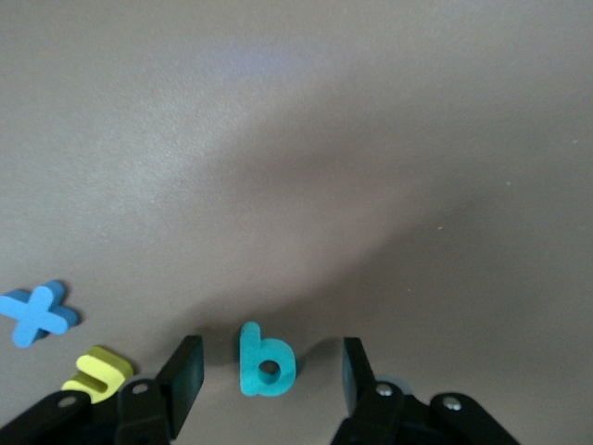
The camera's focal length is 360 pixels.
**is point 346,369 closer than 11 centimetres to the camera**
No

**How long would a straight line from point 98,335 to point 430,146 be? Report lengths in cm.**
16.6 centimetres

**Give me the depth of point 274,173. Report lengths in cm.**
14.8 centimetres

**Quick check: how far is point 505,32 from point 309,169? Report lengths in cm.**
9.4 centimetres

